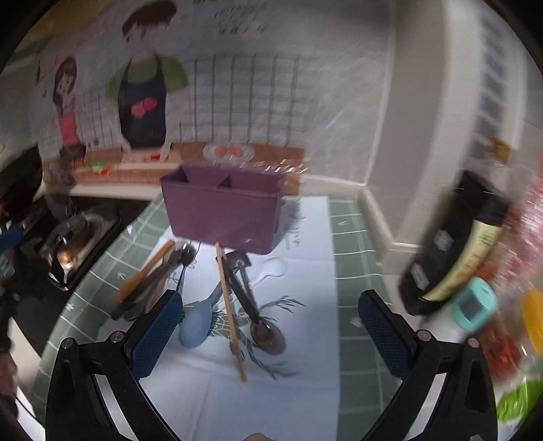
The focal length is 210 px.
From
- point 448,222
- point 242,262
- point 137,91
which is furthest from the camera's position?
point 137,91

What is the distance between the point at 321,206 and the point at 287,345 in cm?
29.5

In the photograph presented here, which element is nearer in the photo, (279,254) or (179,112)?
(279,254)

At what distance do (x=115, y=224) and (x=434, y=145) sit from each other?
1.829 feet

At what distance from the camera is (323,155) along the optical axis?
1.365 ft

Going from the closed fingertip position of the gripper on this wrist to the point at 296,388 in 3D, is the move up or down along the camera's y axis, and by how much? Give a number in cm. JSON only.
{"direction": "down", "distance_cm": 13.1}

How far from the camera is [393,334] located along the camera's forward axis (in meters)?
0.067

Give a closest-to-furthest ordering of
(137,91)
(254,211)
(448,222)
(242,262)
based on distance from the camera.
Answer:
1. (448,222)
2. (254,211)
3. (242,262)
4. (137,91)

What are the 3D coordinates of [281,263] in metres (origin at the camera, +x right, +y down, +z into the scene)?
(0.015, 0.050, 0.316)

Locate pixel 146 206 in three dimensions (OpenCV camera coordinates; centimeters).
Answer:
(-27.9, -5.3, 40.6)

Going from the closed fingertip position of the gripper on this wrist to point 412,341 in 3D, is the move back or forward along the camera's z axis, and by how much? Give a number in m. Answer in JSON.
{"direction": "back", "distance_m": 0.071}

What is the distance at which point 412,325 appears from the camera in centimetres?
23.1

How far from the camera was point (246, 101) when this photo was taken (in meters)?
0.361

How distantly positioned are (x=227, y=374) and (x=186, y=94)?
0.498 meters

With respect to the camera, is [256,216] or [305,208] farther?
[305,208]

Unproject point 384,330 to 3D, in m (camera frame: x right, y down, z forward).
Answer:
(0.050, 0.044, 0.075)

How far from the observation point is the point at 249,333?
0.227m

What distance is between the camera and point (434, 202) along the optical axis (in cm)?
23.2

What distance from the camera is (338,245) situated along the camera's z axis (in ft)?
1.134

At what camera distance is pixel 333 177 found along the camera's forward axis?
0.444 meters

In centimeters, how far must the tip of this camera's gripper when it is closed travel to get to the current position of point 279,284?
16.4

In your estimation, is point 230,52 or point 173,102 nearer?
point 230,52

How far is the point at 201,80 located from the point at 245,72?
95 mm

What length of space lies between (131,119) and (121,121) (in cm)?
4.2

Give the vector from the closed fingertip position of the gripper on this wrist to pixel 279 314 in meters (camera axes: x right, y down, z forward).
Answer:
(0.010, 0.070, 0.122)

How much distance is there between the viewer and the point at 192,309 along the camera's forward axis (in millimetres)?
233

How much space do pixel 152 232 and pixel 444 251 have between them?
456 millimetres
